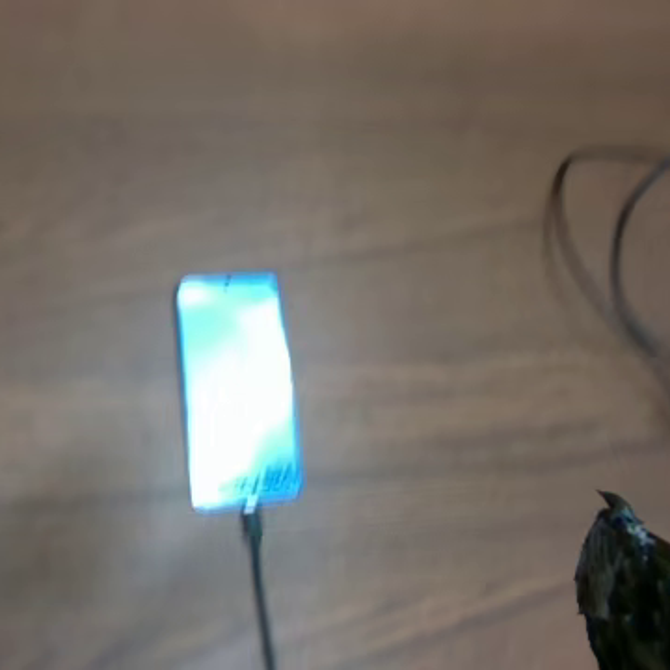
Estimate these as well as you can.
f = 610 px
The physical width of the phone at column 237, row 371 comes out to 77 mm.
From where the picture was taken, the phone at column 237, row 371 is about 423 mm away.
The estimate for the length of the phone at column 237, row 371 is 164 mm.
